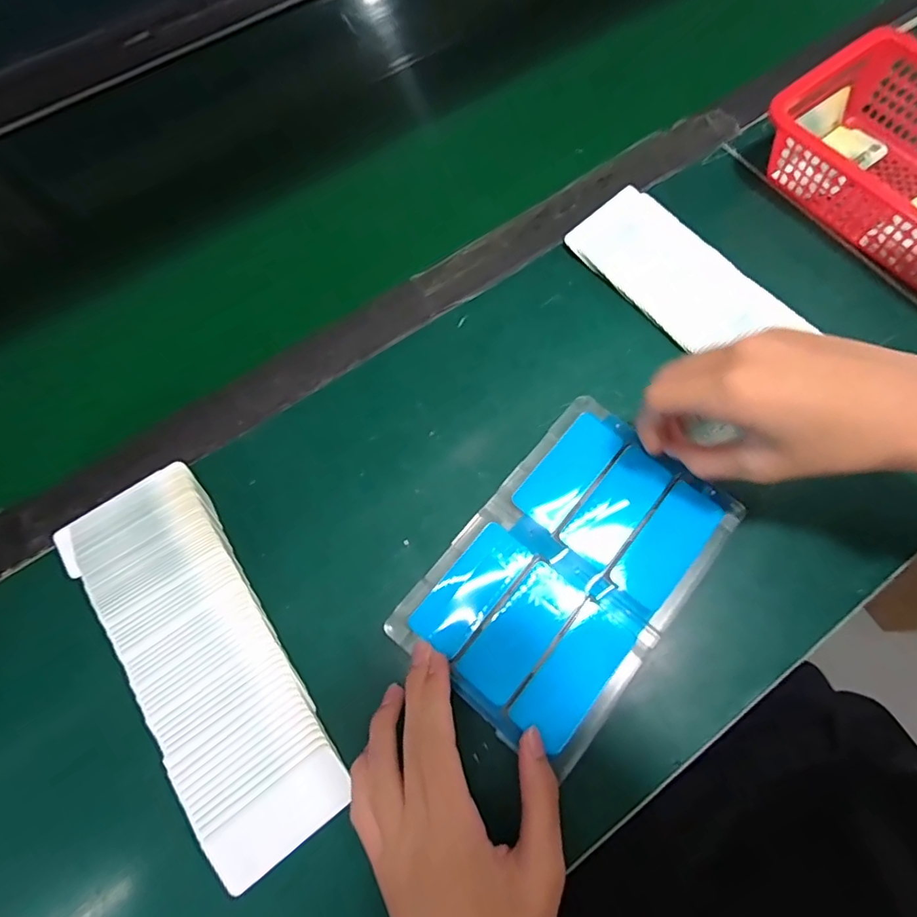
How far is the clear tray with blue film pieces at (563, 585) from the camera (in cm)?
32.5
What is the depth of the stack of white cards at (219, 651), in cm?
31.6
